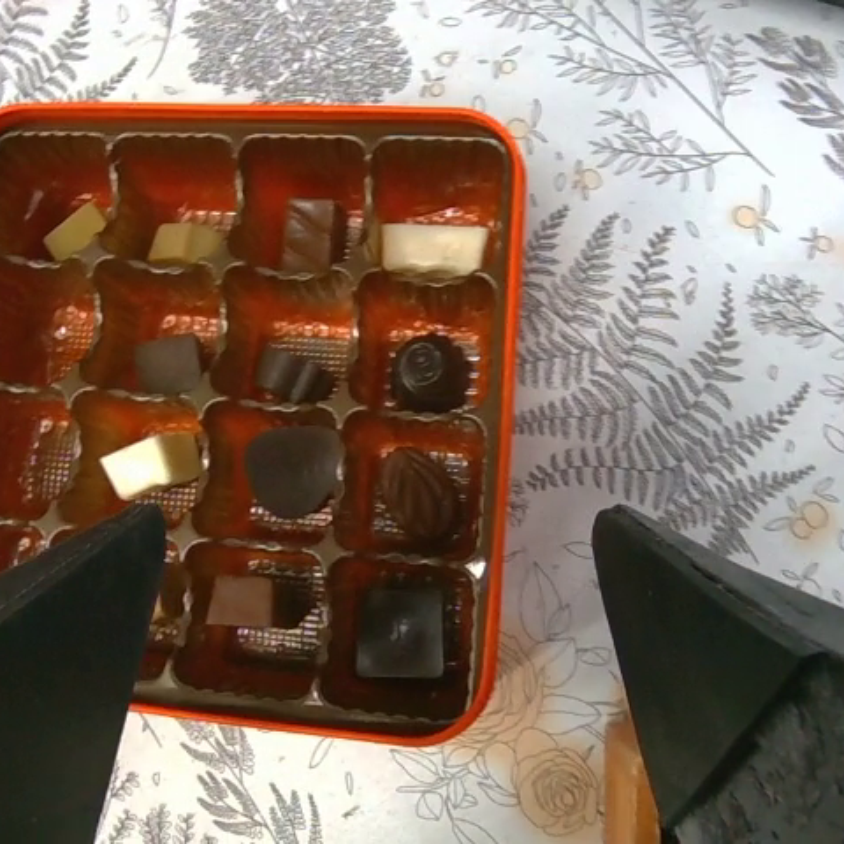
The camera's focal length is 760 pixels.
If each object's y is its pixel distance from the top edge of the image, which is farther from zero, the cream-white rectangular chocolate at pixel (422, 250) or the ridged round chocolate at pixel (419, 491)?
the ridged round chocolate
Rejecting the object shown lower in the frame, which of the ridged round chocolate at pixel (419, 491) or the cream-white rectangular chocolate at pixel (422, 250) would be chosen?
the cream-white rectangular chocolate
